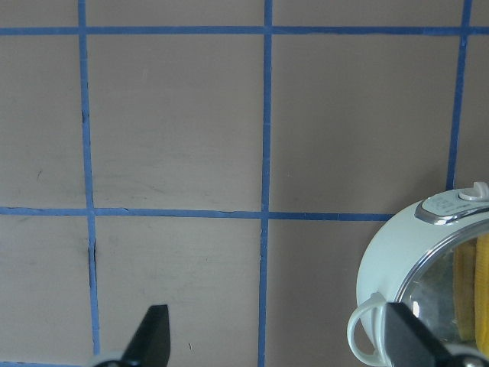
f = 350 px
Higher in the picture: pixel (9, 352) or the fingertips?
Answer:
The fingertips.
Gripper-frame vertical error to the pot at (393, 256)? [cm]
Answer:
Down 4.0 cm.
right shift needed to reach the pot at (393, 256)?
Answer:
Yes.
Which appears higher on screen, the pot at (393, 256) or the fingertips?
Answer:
The pot at (393, 256).
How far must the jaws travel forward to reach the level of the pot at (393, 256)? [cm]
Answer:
Around 20.8 cm.
